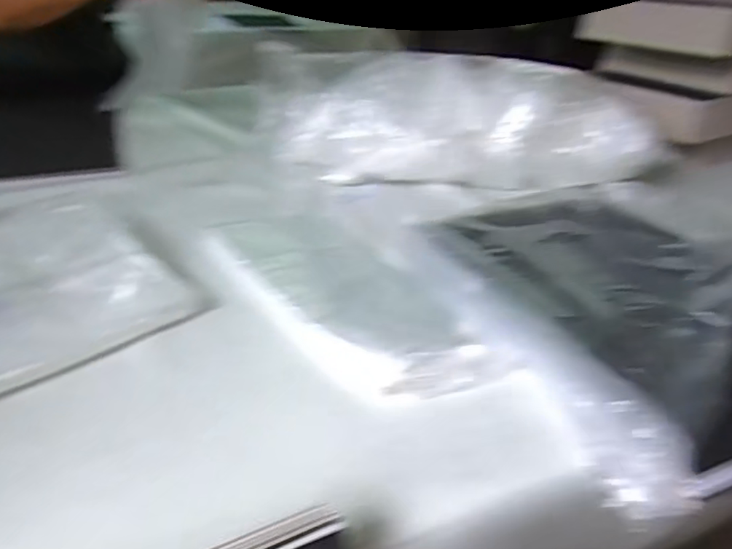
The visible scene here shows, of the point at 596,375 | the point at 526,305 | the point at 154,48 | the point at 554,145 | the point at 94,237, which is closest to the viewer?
the point at 596,375

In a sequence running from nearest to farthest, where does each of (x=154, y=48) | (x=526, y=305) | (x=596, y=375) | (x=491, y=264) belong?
(x=596, y=375)
(x=526, y=305)
(x=491, y=264)
(x=154, y=48)

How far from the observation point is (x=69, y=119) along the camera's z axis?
1324mm

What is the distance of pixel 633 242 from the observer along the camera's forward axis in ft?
1.892

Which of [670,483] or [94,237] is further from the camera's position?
[94,237]

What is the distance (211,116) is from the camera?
1.178 metres

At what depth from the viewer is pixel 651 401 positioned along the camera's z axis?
0.351 meters

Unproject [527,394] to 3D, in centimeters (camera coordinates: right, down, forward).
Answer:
(10.9, 8.1, 38.8)

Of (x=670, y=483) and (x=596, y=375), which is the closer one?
(x=670, y=483)

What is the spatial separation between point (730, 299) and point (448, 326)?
20.9cm

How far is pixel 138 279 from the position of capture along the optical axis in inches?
21.36

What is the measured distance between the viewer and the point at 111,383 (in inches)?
17.27

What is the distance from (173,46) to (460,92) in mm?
631

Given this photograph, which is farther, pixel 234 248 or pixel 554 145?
pixel 554 145

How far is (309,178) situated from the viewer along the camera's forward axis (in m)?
0.820

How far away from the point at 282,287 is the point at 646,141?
49.8 centimetres

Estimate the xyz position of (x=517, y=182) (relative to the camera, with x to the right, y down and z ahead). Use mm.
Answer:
(204, -124, 776)

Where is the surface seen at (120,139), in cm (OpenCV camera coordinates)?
(-42.3, -23.4, 103.4)

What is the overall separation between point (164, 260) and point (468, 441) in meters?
0.351

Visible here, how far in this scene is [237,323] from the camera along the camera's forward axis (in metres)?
0.502

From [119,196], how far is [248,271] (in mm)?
231

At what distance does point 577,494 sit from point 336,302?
0.836ft

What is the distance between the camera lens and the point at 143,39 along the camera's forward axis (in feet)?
3.547
